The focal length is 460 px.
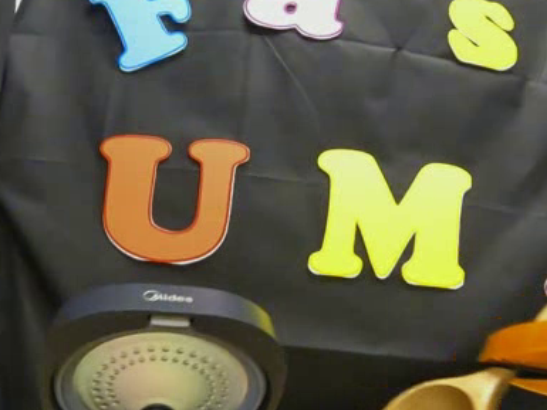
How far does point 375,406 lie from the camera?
0.87 metres

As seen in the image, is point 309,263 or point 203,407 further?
point 309,263

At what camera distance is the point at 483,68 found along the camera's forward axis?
90.8 centimetres

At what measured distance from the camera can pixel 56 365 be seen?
0.31 m

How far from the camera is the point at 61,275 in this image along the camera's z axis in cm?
85.1

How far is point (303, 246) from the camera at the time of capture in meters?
0.89

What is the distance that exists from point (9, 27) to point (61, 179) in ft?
1.50

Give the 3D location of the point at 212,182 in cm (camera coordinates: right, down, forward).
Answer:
(-11.9, -5.2, 89.1)

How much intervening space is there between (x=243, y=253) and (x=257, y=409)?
51.5 centimetres

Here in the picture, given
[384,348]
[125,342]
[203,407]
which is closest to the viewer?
[125,342]

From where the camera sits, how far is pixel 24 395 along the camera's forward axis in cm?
82.5

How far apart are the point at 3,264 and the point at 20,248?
5.8 centimetres

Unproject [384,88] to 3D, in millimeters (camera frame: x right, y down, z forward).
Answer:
(236, -284, 913)

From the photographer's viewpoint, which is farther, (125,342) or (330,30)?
(330,30)

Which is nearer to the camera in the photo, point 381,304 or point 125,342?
point 125,342

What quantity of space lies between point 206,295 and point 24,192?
71.3cm

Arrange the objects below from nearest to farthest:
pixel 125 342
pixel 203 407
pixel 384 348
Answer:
pixel 125 342 < pixel 203 407 < pixel 384 348

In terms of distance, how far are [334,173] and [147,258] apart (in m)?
0.42

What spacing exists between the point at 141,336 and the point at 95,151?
0.68m

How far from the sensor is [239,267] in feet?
2.89

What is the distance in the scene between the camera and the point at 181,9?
91.5 cm

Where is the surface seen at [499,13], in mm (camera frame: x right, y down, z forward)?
(549, -546, 902)

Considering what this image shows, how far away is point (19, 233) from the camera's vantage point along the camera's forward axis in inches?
33.43
